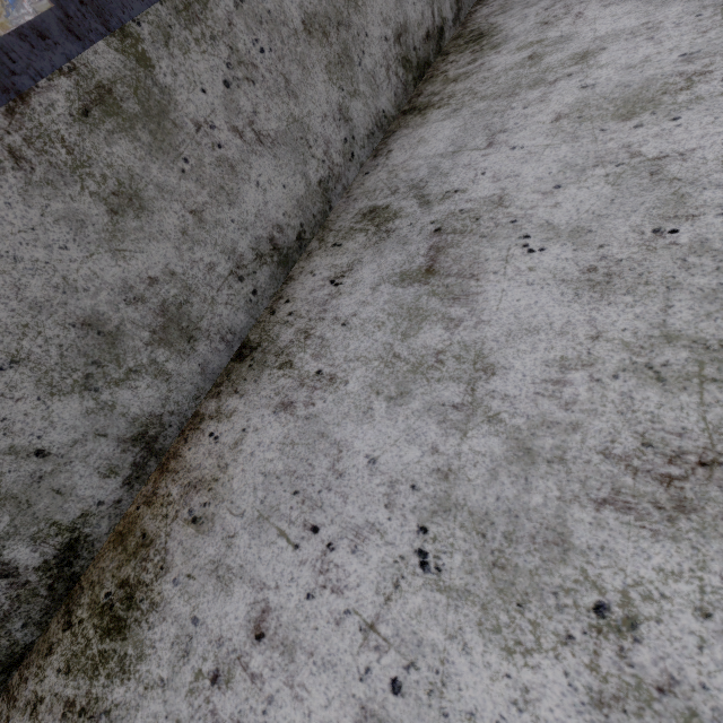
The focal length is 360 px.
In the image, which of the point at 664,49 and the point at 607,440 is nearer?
the point at 607,440

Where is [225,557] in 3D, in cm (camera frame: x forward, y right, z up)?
(86, -32, -47)

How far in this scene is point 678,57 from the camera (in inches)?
48.4

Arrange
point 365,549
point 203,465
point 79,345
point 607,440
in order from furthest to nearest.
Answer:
1. point 203,465
2. point 79,345
3. point 365,549
4. point 607,440

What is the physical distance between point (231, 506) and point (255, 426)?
225 millimetres

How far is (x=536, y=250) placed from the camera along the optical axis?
1.00m

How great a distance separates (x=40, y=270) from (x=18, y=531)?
63 cm

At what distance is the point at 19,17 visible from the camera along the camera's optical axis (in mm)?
18625

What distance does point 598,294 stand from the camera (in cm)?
85

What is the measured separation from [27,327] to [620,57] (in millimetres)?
2131

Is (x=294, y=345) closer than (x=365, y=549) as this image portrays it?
No

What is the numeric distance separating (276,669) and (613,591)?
0.61m

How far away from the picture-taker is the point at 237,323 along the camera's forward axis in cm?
130

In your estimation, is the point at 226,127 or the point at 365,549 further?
the point at 226,127

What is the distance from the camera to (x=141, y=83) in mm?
953

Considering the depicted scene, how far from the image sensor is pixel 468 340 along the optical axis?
36.5 inches

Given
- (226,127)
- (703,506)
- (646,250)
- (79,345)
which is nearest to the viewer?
(703,506)

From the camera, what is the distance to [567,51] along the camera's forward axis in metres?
1.56

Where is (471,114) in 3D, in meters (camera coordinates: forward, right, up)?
(1.60, 0.49, 1.09)

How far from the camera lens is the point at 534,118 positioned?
1.38 meters

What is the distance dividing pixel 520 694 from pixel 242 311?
1226 millimetres

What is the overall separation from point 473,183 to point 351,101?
2.50 feet

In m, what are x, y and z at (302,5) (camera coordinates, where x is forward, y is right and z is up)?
(1.33, -0.22, 1.31)
